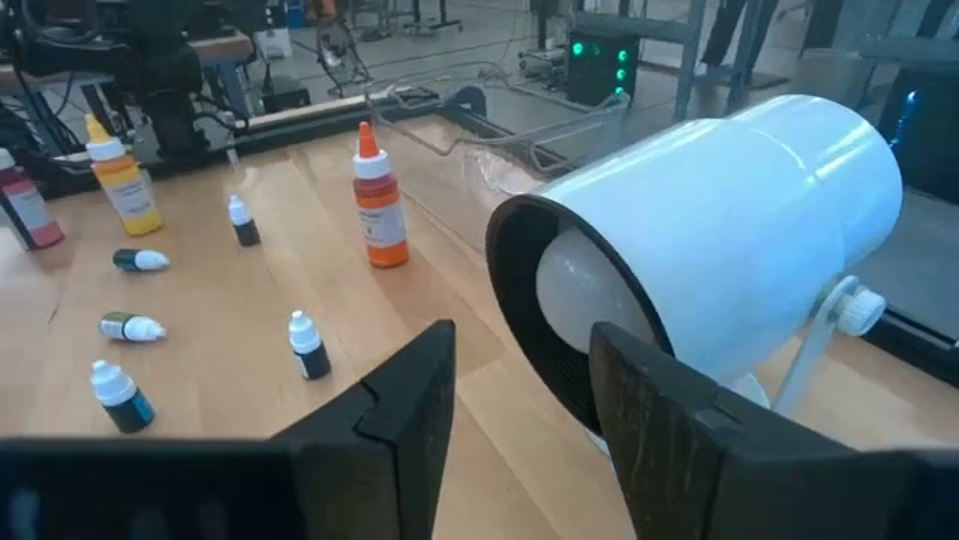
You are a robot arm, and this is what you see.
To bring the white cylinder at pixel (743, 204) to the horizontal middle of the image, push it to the left.
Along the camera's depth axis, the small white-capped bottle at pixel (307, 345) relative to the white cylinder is farther.
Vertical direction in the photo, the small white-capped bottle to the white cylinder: up.
